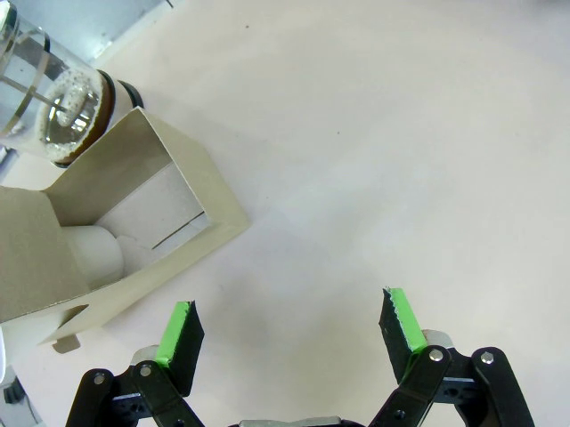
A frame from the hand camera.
Length of the straight line joining the point at [161, 62] and the point at [288, 85]? I need it in meters. Answer in JSON.
Answer:
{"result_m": 0.130}
What's the additional depth of the point at [21, 159] compared with the point at [533, 125]? I need it in meters. Answer in JSON.
Answer:
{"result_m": 0.078}
Give the depth of the point at [363, 270] relative to the camera. I need it in meters. Answer in JSON.
Answer:
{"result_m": 0.234}
